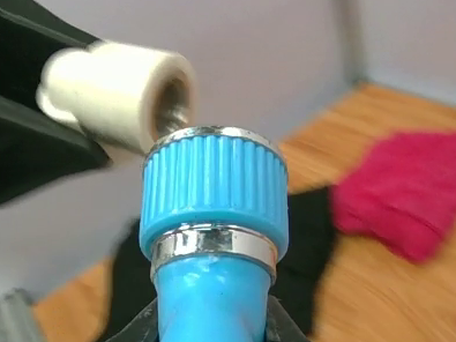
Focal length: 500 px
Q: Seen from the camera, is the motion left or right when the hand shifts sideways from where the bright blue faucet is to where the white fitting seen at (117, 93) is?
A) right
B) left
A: B) left
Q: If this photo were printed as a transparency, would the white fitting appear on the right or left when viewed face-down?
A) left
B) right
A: B) right
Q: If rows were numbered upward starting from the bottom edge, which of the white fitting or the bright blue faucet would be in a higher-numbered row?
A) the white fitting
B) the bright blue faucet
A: A) the white fitting
